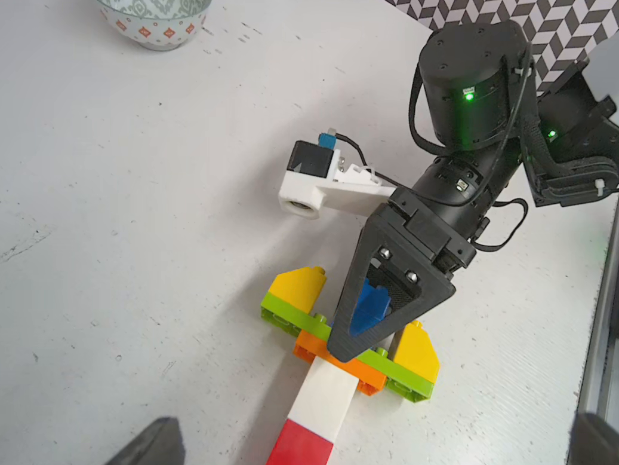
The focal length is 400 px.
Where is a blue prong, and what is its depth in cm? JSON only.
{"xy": [368, 308], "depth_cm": 24.6}
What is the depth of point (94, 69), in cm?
40.1
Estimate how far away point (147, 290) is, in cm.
28.7
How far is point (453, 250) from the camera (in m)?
0.246
